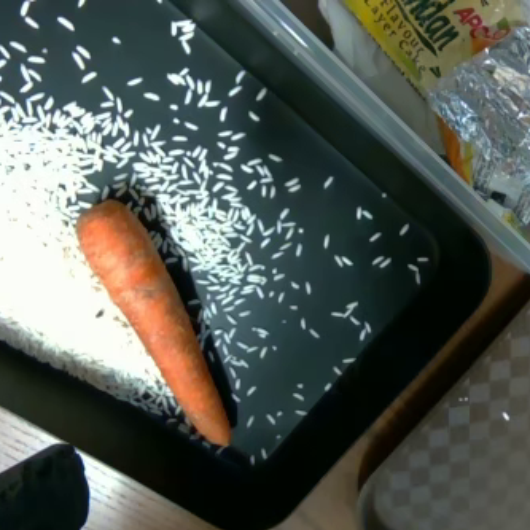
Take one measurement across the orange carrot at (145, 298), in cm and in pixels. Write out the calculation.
Physical size ≈ 13.3 cm
Edges: (95, 208), (227, 444)
Size in the image = √((227 - 95)² + (444 - 208)²) = 270 px
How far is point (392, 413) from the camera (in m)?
0.298
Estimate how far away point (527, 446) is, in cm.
31.7
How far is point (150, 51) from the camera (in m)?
0.222
